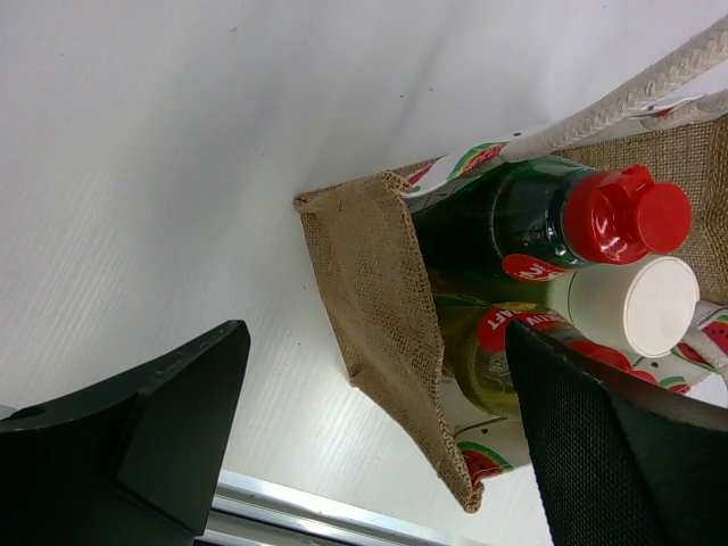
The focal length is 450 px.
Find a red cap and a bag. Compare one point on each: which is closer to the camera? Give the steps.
Red cap: pixel (622, 216), depth: about 12.7 cm
Bag: pixel (370, 272), depth: about 20.2 cm
Depths: 12.7 < 20.2
Answer: red cap
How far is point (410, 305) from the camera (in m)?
0.17
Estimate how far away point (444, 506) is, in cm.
35.1
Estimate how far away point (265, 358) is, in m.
0.29
